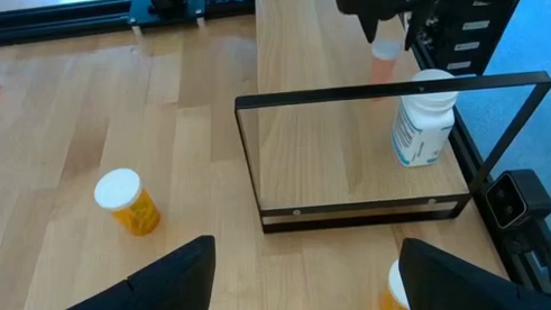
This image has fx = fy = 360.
If I poke the larger white bottle at pixel <425, 116> on its right side, will it slide toward the centre of the photo?
A) no
B) yes

B)

Which half of the photo, right or left, would you crop off to get rid of the larger white bottle at pixel <425, 116>?
A) right
B) left

A)

